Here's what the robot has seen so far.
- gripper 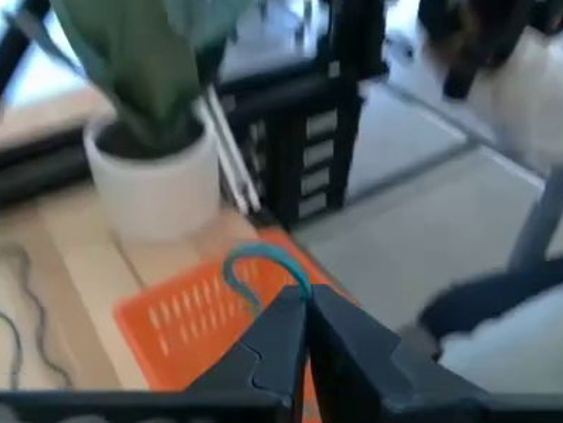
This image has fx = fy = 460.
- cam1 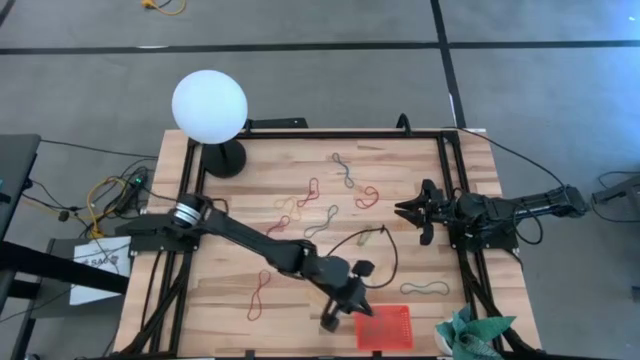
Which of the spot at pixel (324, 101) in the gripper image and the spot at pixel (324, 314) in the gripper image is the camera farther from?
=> The spot at pixel (324, 101) in the gripper image.
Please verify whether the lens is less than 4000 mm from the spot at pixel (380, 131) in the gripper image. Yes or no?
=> Yes.
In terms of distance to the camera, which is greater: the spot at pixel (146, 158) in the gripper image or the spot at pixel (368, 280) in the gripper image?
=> The spot at pixel (368, 280) in the gripper image.
